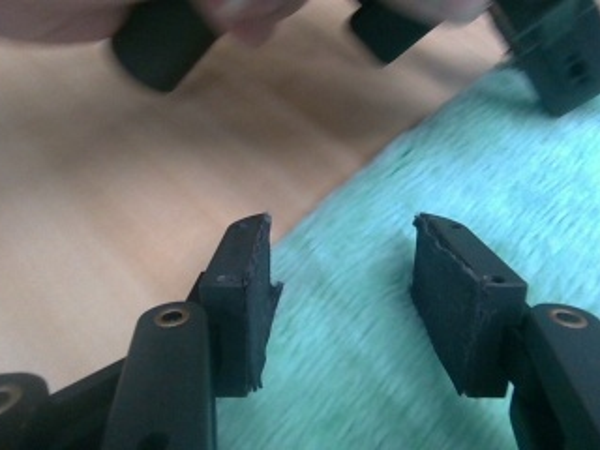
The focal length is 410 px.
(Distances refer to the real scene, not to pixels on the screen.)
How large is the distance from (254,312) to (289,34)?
0.435ft

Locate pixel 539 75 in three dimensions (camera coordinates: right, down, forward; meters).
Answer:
(0.075, -0.047, 0.125)

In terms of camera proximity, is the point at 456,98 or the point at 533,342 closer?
the point at 533,342

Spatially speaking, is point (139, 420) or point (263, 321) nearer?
point (139, 420)

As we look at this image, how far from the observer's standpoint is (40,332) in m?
0.107

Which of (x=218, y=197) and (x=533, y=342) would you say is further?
(x=218, y=197)

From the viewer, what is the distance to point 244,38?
110 mm

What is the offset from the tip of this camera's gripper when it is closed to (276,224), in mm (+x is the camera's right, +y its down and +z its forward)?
(-18, -7, 11)

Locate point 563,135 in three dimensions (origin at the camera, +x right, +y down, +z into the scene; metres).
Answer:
(0.088, -0.030, 0.134)

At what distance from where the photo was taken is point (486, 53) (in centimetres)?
16.2

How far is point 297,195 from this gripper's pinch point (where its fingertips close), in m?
0.025

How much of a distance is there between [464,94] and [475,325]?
10.8cm

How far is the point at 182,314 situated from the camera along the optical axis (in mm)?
68

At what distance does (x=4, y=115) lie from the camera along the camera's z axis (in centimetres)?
14.5

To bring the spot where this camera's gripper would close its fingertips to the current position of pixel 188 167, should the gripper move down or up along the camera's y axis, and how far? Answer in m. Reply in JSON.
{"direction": "up", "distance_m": 0.025}

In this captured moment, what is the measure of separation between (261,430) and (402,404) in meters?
0.028

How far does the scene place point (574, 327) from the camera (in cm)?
6.1

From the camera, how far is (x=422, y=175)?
0.115 m

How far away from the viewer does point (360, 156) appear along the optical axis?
0.136m

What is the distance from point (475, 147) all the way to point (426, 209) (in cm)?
4.3

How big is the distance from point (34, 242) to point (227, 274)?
0.266 feet

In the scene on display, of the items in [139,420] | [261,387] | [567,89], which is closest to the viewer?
[139,420]

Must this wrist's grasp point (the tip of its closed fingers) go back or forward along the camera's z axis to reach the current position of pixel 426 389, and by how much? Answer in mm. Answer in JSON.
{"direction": "back", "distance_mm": 32}

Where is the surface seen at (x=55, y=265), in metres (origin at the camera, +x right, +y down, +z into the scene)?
(-0.069, 0.011, 0.116)

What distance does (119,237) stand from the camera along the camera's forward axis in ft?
0.396

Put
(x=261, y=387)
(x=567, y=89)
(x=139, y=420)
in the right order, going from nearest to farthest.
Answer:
1. (x=139, y=420)
2. (x=261, y=387)
3. (x=567, y=89)

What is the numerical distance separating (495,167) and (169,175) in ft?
0.346
